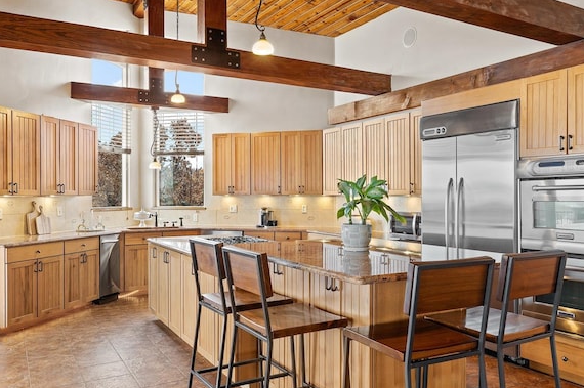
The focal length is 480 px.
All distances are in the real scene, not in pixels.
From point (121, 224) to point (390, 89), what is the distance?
14.2 ft

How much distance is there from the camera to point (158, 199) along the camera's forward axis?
7.49 meters

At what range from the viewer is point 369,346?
2.15 meters

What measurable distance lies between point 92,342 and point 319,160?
12.3 ft

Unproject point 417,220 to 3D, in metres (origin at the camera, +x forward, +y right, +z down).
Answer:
(5.29, 1.39, 0.29)

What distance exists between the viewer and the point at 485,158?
13.0ft

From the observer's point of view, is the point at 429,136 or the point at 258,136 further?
the point at 258,136

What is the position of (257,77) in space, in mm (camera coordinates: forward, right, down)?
(5169, -366, -1248)

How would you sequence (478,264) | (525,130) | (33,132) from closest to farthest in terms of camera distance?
(478,264) < (525,130) < (33,132)

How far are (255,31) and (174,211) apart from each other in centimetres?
299

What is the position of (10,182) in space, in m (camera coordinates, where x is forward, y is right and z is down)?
(5.19, -2.99, -0.12)

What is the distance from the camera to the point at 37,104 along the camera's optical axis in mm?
5865

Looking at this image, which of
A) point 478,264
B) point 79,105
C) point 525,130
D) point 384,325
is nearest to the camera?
point 478,264

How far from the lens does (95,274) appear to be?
19.8ft

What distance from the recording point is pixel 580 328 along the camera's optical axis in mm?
3296

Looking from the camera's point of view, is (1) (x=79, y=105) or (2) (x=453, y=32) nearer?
(2) (x=453, y=32)

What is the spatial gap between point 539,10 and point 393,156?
2.20 metres

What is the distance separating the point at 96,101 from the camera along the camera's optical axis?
645 cm

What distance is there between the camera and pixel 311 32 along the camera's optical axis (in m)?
7.24

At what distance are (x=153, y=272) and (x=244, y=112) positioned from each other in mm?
3147

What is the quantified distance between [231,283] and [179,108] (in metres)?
4.69

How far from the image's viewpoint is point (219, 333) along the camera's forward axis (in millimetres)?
3483

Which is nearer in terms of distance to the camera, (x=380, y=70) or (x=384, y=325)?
(x=384, y=325)
